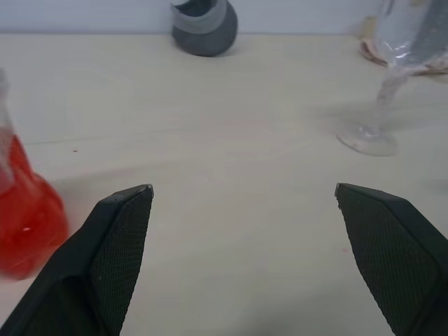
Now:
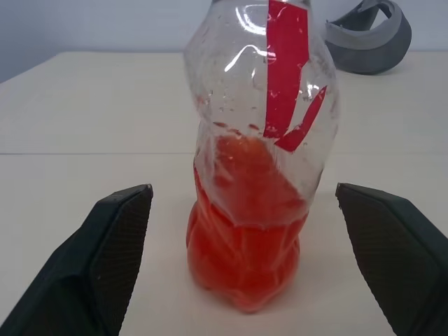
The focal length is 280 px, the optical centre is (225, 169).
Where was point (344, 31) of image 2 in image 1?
[182, 17]
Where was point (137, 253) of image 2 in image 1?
on the gripper
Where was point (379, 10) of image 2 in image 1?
out of view
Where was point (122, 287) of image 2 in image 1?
on the gripper
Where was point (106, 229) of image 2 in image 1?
on the gripper
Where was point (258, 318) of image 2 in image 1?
hidden
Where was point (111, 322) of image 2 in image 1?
on the gripper
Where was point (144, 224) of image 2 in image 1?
on the gripper
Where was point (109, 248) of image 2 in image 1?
on the gripper
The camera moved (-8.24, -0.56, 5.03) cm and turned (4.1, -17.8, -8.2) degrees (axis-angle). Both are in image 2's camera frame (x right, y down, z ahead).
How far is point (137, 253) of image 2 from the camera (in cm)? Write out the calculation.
In image 1: it moves with the camera, so can't triangulate
Depth: about 8.5 cm
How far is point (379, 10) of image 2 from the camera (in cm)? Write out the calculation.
In image 1: out of view, so can't triangulate
Depth: about 46.9 cm
